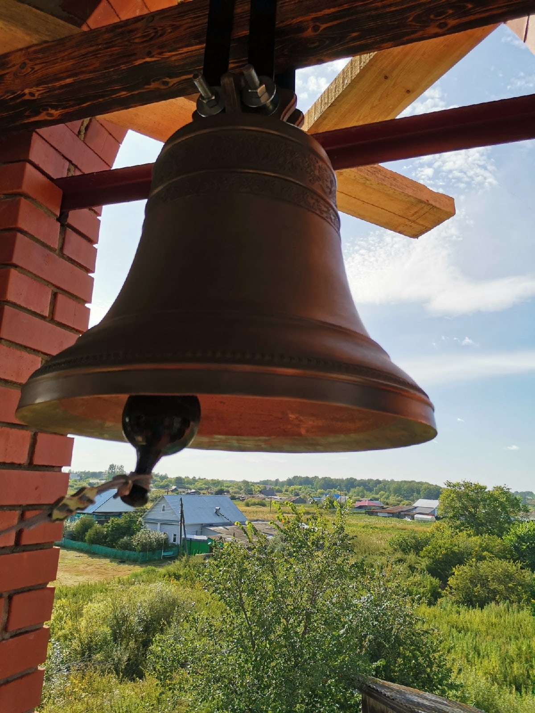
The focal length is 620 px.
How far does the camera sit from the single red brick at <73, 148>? About 116.5 cm.
